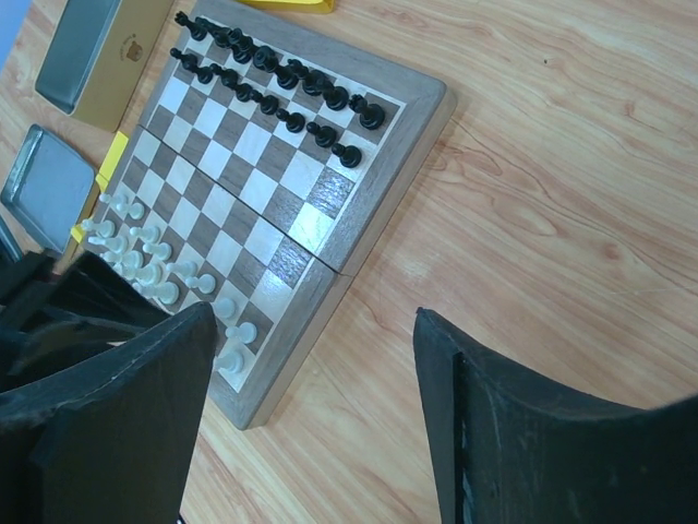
front-most of pixel (432, 93), pixel (70, 502): Pixel (70, 502)
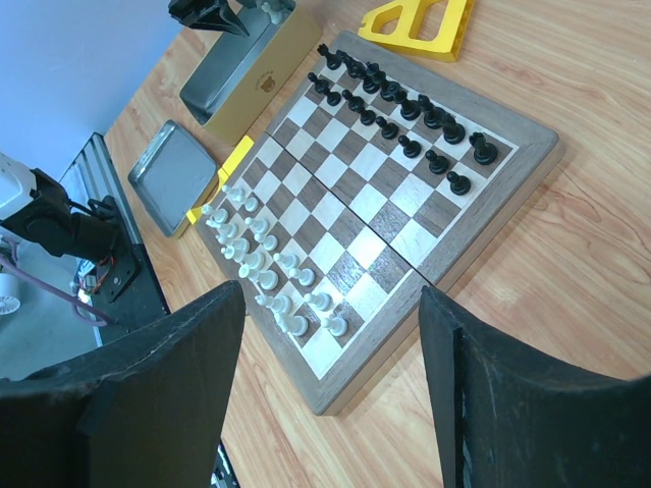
front-most of pixel (489, 435), pixel (551, 38): Pixel (489, 435)
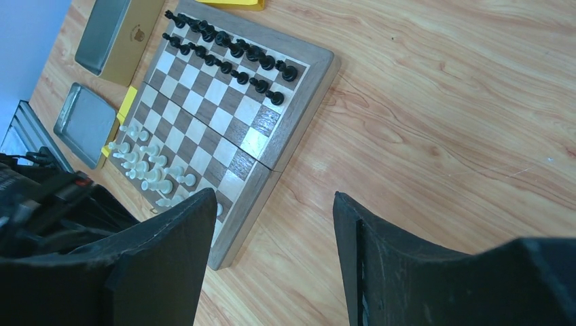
front-most of pixel (58, 36), pixel (241, 106): Pixel (241, 106)
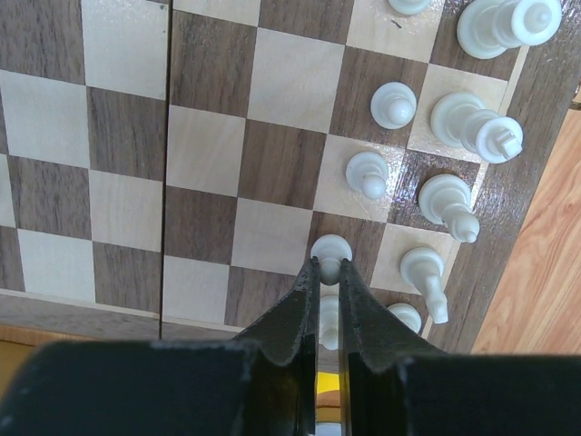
front-most of pixel (489, 92), pixel (447, 368): Pixel (447, 368)
